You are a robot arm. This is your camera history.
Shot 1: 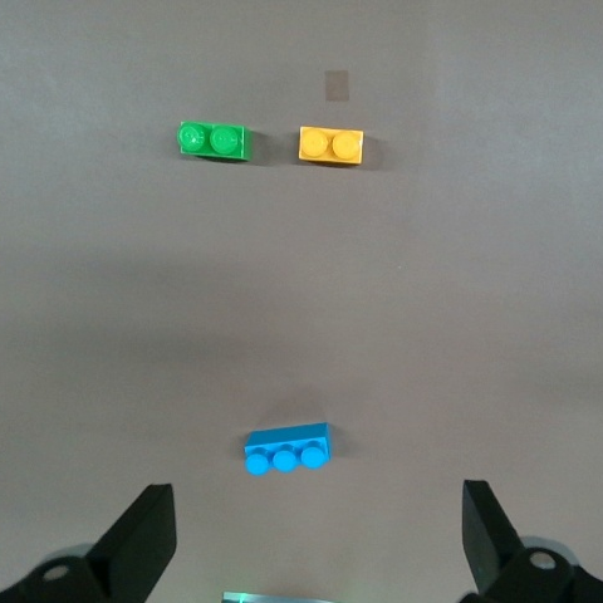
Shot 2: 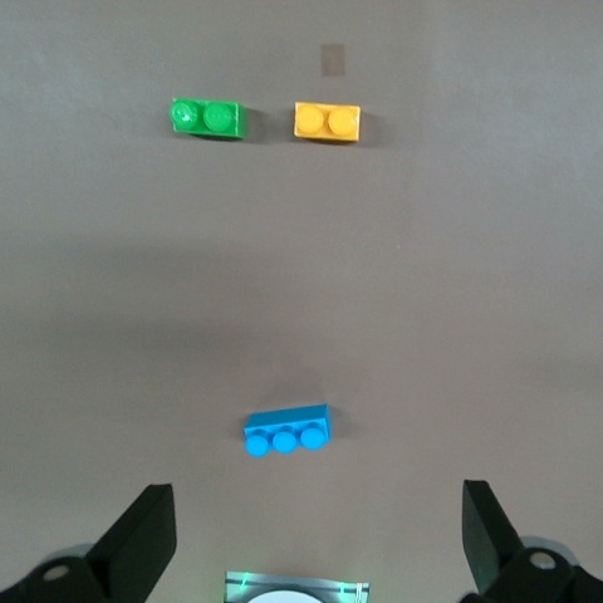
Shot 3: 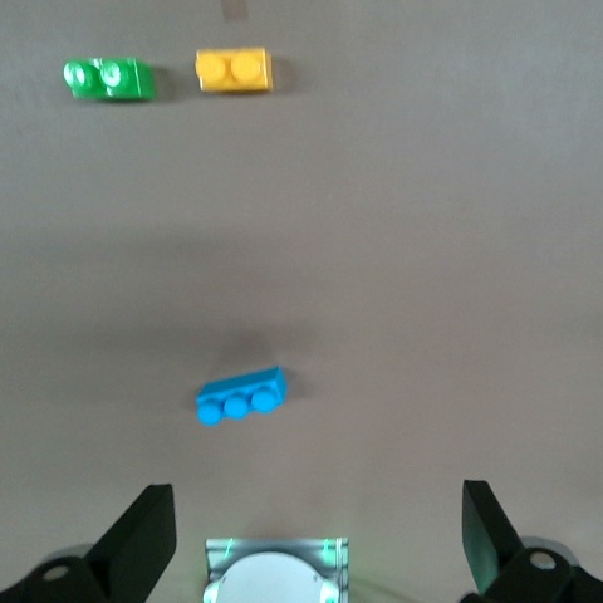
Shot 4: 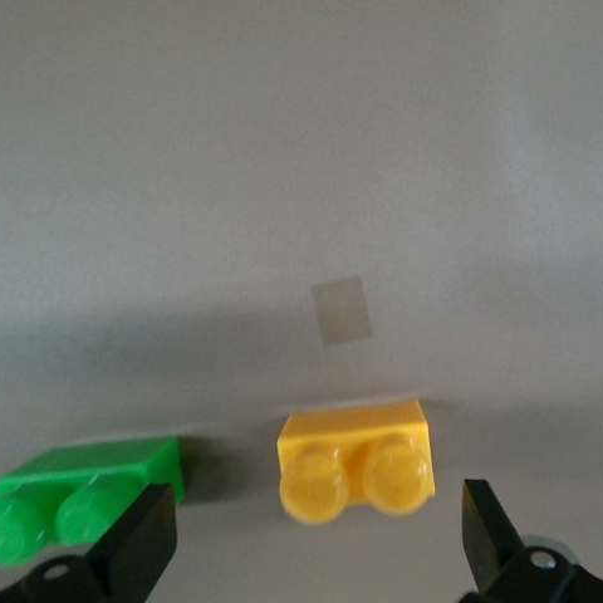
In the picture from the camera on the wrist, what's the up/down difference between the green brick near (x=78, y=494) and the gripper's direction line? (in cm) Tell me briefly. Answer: 1.1 centimeters down.
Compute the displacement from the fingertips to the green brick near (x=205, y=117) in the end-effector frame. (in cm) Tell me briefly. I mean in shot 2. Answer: 12.7 centimeters left, 21.3 centimeters up and 30.7 centimeters forward.
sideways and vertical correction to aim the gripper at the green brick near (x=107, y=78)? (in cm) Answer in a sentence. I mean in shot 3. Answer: Move 20.7 centimeters left and 24.1 centimeters up to align with the green brick near (x=107, y=78).
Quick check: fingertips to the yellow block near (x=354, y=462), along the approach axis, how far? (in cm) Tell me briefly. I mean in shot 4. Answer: Estimated 3.1 centimeters.
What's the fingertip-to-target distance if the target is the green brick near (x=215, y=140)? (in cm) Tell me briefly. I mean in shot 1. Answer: It measures 39.0 centimeters.
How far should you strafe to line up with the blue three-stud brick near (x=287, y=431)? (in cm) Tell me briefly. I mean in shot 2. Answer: 6.3 centimeters left.
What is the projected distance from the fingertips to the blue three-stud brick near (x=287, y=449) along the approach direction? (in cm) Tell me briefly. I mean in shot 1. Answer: Close to 37.1 centimeters.
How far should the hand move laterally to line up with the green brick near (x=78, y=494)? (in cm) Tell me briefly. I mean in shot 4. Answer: Just about 9.4 centimeters left.
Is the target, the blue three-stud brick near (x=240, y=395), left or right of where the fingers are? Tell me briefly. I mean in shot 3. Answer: It's left for the blue three-stud brick near (x=240, y=395).
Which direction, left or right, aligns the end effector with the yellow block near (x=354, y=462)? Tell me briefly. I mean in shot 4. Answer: Should be right.
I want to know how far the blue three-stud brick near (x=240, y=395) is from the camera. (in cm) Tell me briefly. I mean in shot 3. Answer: Roughly 54.0 centimeters.
